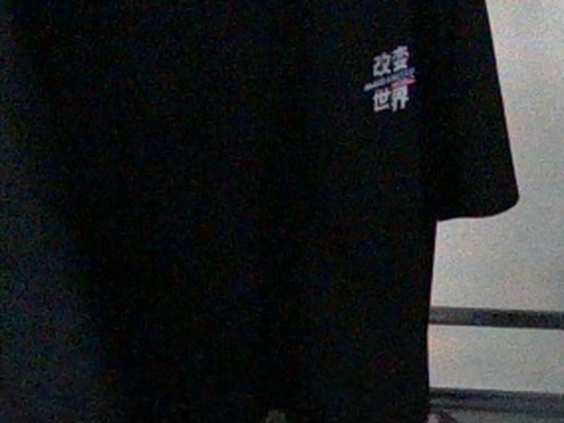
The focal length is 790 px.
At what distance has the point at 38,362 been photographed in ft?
1.282

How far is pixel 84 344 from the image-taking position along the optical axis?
39.8cm

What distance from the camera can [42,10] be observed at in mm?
391

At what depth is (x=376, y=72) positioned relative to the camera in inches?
21.56

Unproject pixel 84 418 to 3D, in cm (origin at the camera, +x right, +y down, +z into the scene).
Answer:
(-10.0, 10.5, 39.6)

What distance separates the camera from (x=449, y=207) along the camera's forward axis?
65.6cm

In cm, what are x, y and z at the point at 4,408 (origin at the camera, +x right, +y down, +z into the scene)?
(-13.9, 9.9, 39.0)

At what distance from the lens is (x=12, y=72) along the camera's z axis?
378 millimetres

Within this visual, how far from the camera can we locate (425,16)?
1.845ft

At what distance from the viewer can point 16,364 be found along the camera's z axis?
1.277 ft

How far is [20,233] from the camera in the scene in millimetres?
385
